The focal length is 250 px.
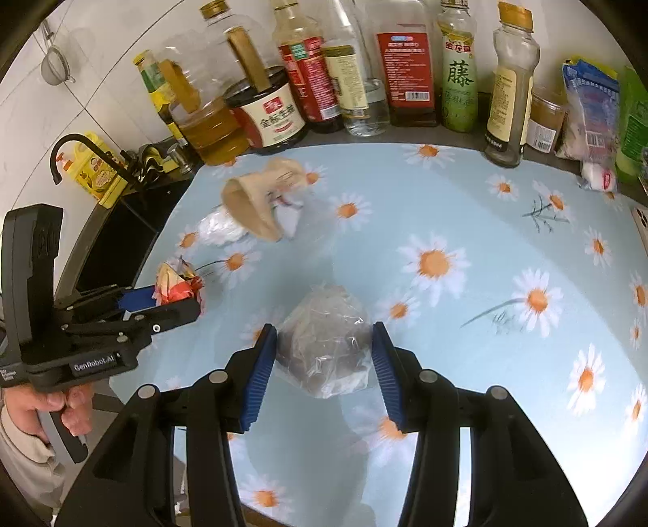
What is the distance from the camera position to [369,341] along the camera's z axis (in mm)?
108

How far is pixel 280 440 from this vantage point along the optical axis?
0.546ft

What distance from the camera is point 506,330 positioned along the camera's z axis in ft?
0.503

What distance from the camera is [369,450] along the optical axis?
0.146 m

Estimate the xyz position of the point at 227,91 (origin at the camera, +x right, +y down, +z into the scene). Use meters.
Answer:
(-0.139, -0.262, 0.278)

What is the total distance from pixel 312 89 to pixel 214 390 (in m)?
0.334

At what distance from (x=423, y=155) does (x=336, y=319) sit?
9.75 inches

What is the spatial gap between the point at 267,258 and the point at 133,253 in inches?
15.52

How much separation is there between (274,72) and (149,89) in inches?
10.11

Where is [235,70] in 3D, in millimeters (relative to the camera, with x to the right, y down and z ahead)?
(-125, -288, 260)

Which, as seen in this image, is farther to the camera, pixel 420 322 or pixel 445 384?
pixel 420 322

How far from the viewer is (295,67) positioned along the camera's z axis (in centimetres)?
23.3

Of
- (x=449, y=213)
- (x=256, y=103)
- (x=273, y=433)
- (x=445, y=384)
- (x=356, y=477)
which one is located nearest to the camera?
(x=445, y=384)

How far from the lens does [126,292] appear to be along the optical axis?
6.40 inches

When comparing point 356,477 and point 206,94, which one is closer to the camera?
point 356,477

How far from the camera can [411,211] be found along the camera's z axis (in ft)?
0.748

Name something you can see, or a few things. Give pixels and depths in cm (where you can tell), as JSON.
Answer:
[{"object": "pale sleeve", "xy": [20, 446]}, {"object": "plastic-wrapped wad", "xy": [324, 345], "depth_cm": 10.0}, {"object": "tablecloth", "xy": [465, 202], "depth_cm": 21.5}]

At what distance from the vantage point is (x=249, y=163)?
1.146 ft
